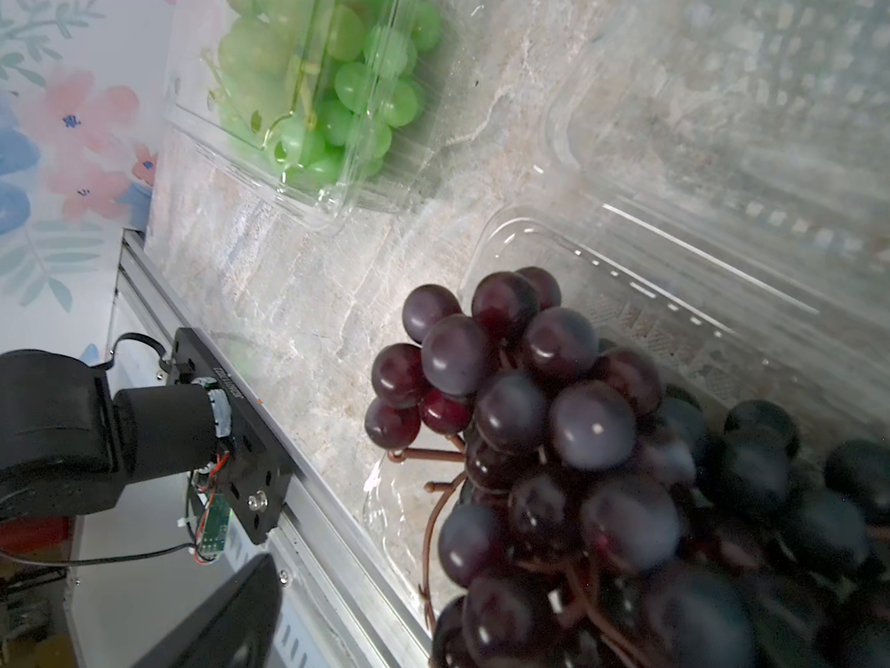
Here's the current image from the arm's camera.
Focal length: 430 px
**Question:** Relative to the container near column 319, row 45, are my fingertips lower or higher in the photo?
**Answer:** lower

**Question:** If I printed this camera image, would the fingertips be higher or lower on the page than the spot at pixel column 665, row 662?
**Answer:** higher

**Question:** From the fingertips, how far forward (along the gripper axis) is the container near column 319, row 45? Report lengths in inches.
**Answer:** 6 inches

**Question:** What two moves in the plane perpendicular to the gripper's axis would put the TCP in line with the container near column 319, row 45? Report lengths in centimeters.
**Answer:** left: 8 centimeters; up: 11 centimeters

